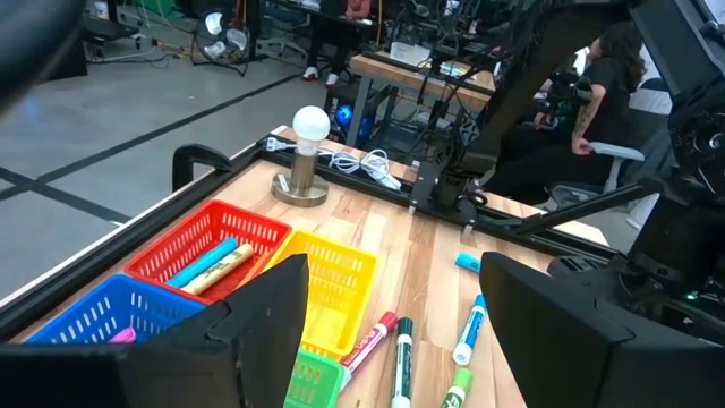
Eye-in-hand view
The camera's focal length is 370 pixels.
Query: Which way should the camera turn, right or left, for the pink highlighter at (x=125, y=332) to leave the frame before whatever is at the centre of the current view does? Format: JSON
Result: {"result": "right"}
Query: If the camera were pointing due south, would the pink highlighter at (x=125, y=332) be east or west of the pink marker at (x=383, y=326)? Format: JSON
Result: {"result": "east"}
